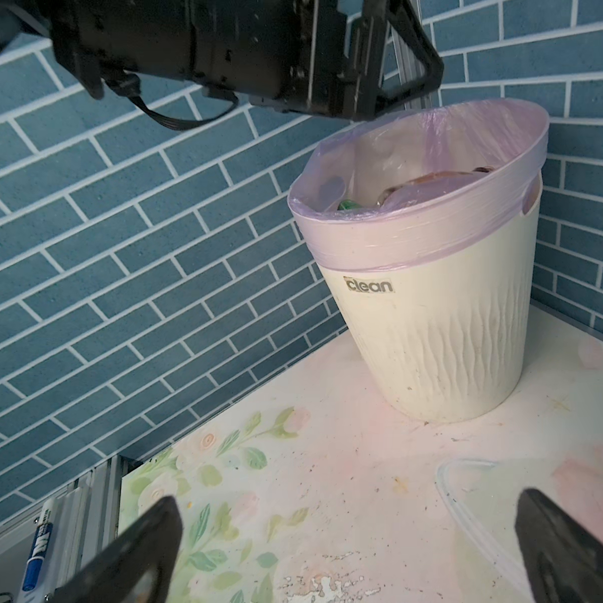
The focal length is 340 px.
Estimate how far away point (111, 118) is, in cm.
42.0
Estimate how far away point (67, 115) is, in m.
0.40
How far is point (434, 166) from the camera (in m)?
0.47
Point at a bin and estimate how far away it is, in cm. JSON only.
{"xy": [424, 260], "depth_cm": 29.0}
